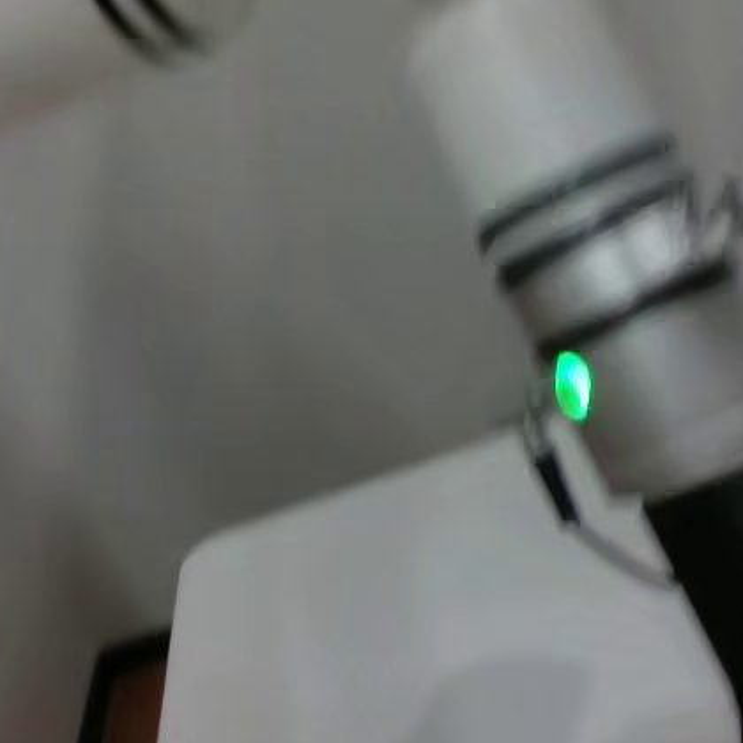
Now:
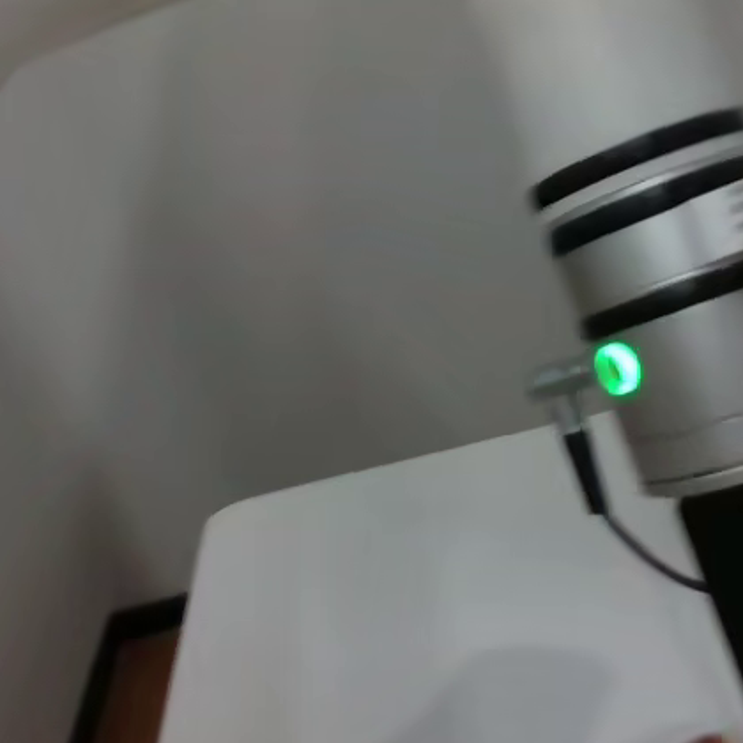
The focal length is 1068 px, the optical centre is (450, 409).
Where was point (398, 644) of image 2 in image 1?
[383, 666]
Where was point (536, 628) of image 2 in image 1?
[517, 638]
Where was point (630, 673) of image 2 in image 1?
[611, 674]
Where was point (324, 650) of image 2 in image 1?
[310, 678]
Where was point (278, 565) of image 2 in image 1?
[258, 596]
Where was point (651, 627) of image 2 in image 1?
[629, 626]
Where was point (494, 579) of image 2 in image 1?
[472, 591]
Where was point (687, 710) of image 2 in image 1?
[668, 706]
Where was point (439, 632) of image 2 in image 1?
[422, 650]
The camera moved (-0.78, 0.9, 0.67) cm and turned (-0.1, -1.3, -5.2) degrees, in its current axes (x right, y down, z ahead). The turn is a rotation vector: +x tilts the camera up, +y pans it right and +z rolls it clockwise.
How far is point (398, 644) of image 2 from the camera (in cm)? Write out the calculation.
Match in image 1: (383, 666)
Lens distortion: small
Corrected for the turn = (383, 666) rotated by (0.1, 1.3, 5.2) degrees = (384, 658)
Parallax in x = 384 - 398 = -14 px
Pixels from centre = 384 - 450 = -66 px
Depth = (focal length * move right - pixels from centre * move ahead) / parallax = (1068 * (-0.78) - (-66) * 0.67) / (-14) = (-833.04 - (-44.22)) / (-14) = -788.82 / (-14) = 56.3 cm
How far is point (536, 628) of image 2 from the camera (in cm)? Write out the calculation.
Match in image 1: (517, 638)
Lens distortion: small
Corrected for the turn = (517, 638) rotated by (0.1, 1.3, 5.2) degrees = (520, 643)
Parallax in x = 520 - 536 = -16 px
Pixels from centre = 520 - 450 = 70 px
Depth = (focal length * move right - pixels from centre * move ahead) / parallax = (1068 * (-0.78) - 70 * 0.67) / (-16) = (-833.04 - 46.9) / (-16) = -879.94 / (-16) = 55.0 cm
